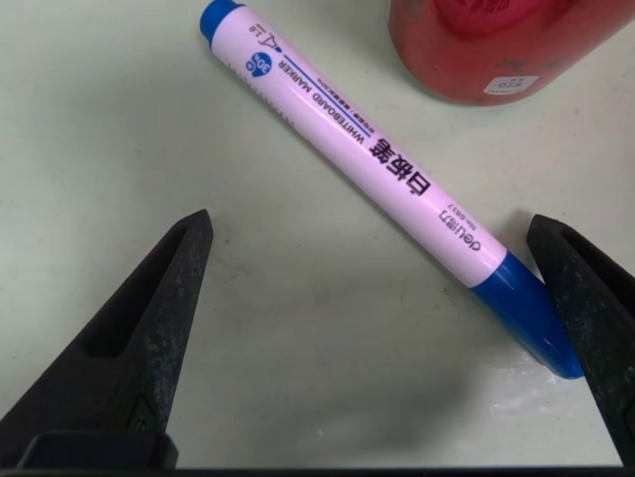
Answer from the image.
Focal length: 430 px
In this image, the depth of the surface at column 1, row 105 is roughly 0.14 meters.
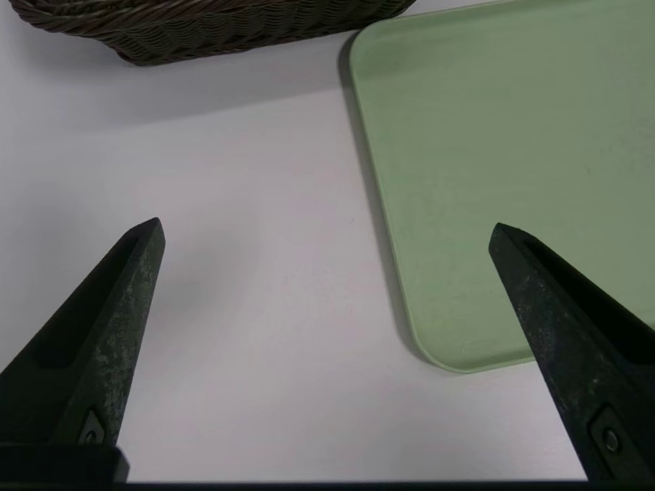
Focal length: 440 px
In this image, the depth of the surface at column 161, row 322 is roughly 0.30 meters.
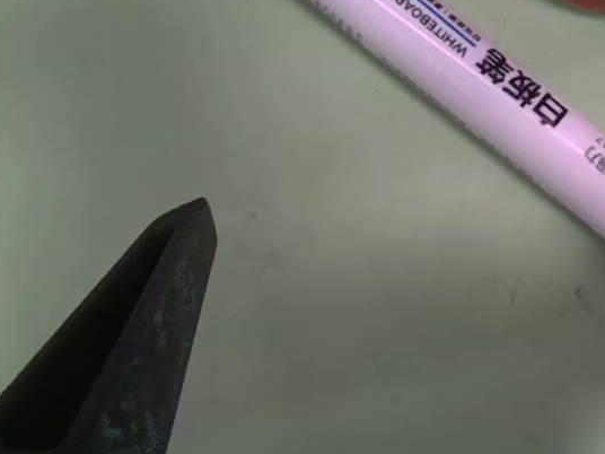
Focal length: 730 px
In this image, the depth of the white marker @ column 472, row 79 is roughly 0.13 meters.
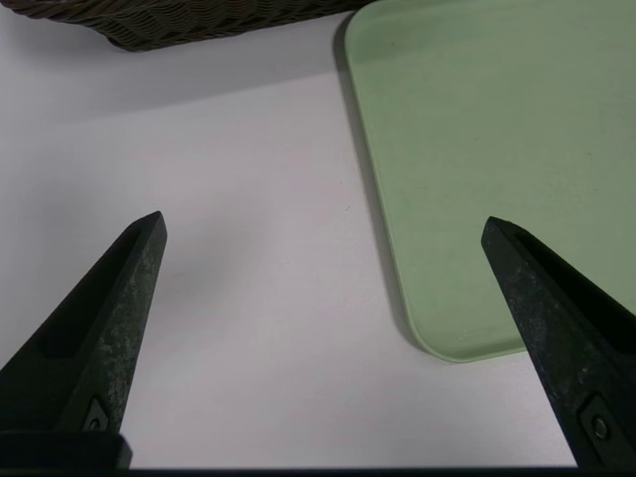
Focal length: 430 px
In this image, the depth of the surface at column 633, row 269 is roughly 0.31 meters.
